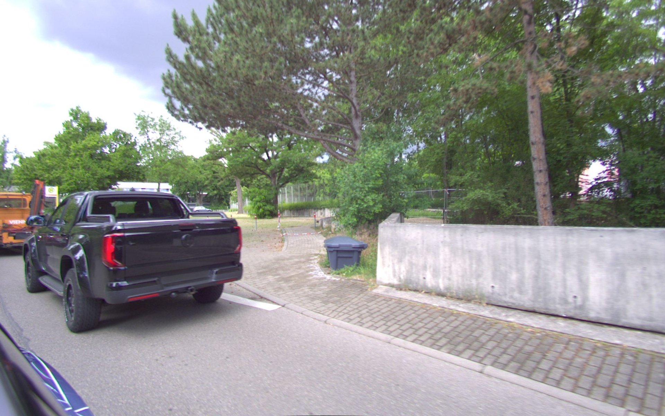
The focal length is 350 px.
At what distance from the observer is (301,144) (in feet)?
111

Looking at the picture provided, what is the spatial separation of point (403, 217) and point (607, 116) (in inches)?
467

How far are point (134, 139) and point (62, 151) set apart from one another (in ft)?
21.5

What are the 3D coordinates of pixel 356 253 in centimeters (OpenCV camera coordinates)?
(59, 92, 705)

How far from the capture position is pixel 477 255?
4.65m

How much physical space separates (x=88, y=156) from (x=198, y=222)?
134 ft

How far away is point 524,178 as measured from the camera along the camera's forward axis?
45.9 feet

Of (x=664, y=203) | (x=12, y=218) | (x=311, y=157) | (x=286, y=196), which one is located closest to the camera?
(x=664, y=203)

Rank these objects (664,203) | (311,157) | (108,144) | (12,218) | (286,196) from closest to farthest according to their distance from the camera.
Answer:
(664,203) < (12,218) < (311,157) < (108,144) < (286,196)

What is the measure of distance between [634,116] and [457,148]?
736 centimetres

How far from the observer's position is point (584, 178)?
12.4 meters

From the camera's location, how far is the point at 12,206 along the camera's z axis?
45.3 feet

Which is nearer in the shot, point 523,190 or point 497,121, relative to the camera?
point 523,190

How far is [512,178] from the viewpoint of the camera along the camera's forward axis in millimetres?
13972

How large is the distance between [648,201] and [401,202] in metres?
9.22

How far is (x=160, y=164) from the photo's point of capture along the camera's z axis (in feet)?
121

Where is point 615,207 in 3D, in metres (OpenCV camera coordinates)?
(10.46, 0.02, 12.54)

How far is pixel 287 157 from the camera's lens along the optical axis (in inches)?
1326

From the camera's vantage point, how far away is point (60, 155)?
34.1 meters

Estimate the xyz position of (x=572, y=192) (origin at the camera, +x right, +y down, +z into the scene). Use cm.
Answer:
(922, -54, 1301)

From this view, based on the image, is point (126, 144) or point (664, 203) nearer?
point (664, 203)

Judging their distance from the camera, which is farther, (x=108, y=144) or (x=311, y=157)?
(x=108, y=144)

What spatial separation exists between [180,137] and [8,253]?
2998cm
